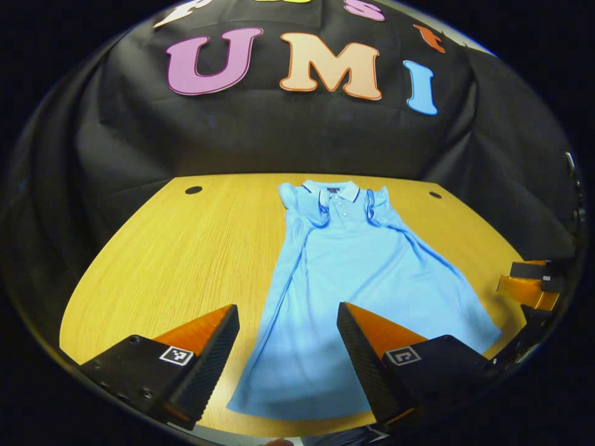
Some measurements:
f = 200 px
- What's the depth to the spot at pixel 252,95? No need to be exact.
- Measured from the camera, the spot at pixel 252,95 is 45 centimetres away.
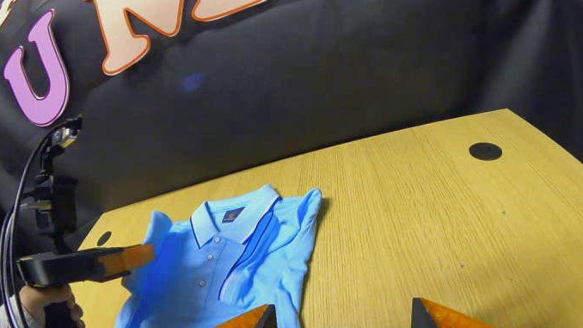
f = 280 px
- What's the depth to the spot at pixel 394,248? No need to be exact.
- Measured from the camera, the spot at pixel 394,248 is 28 centimetres away.
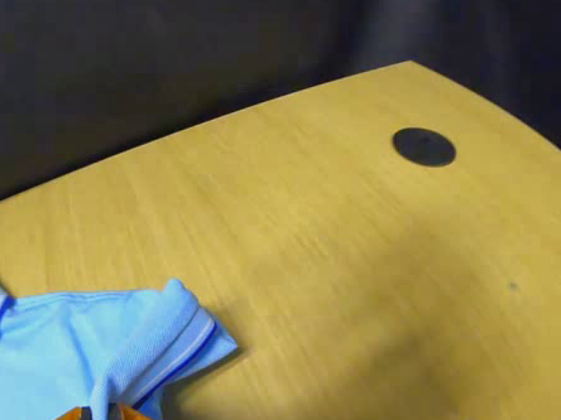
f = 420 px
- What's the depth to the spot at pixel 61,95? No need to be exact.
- Measured from the camera, the spot at pixel 61,95 is 28 centimetres away.
